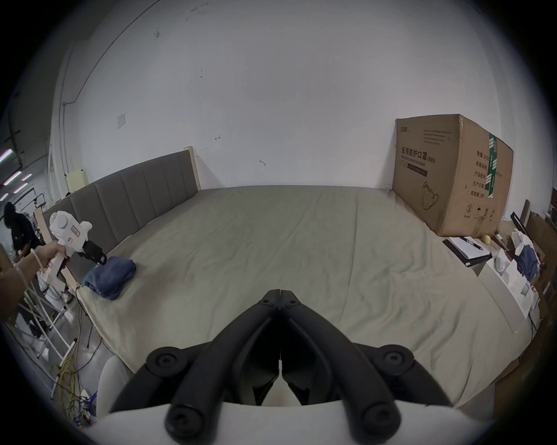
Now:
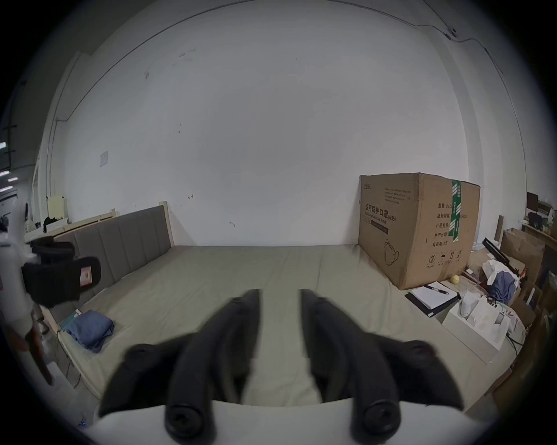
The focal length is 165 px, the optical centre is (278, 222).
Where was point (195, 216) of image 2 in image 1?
[223, 158]
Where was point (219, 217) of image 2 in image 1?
[249, 156]
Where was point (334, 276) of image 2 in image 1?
[372, 213]
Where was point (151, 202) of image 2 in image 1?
[175, 148]
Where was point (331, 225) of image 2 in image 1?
[365, 166]
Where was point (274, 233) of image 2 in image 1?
[306, 172]
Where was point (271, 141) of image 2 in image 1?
[303, 78]
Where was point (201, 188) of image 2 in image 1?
[228, 128]
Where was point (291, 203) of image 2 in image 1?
[325, 141]
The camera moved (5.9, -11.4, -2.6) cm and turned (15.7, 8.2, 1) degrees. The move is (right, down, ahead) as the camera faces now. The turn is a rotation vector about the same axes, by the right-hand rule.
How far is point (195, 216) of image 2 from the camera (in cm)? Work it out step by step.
Same point in image 1: (223, 158)
Lens distortion: too large to triangulate
Depth: about 117.8 cm
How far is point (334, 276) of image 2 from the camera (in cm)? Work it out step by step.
Same point in image 1: (372, 213)
Lens distortion: too large to triangulate
Depth: about 73.1 cm
